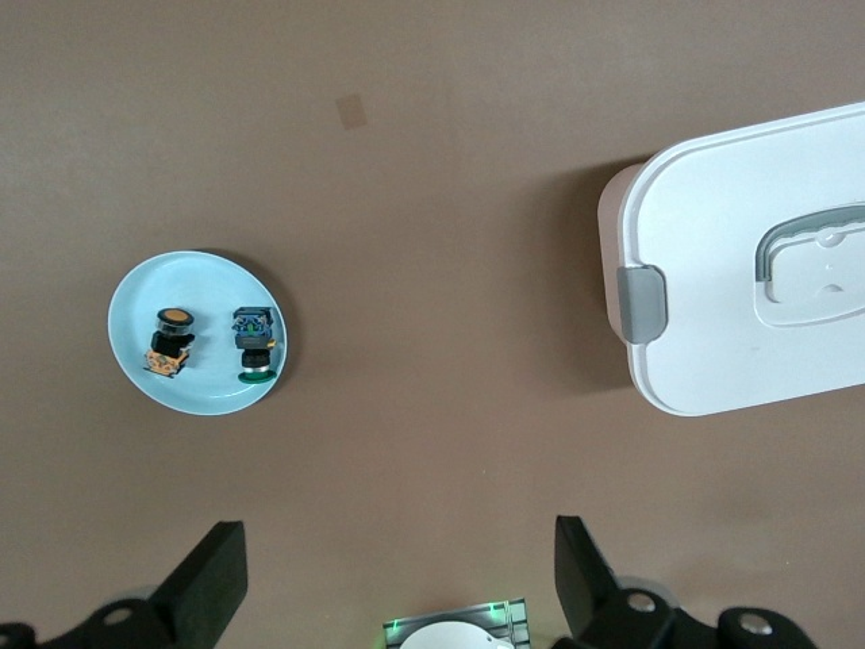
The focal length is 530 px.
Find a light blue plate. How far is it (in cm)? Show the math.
Location: (199, 283)
Opposite edges: (108, 333), (285, 333)
Size in pixels = 285 - 108 = 177 px
Actual size ≈ 18.5 cm
Depth = focal length * actual size / size in pixels = 530 * 18.5 / 177 = 55.4 cm
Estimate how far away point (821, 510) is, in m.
0.698
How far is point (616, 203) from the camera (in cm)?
41.4
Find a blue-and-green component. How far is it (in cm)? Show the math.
Location: (253, 321)
Opposite edges: (251, 307), (259, 381)
Size in pixels = sqrt((259 - 251)^2 + (381 - 307)^2) = 74 px
Actual size ≈ 8.1 cm
Depth = focal length * actual size / size in pixels = 530 * 8.1 / 74 = 58.0 cm
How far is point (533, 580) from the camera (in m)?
0.707
